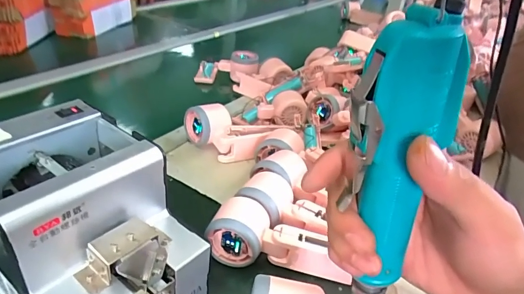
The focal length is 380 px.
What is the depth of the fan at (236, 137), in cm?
56.3
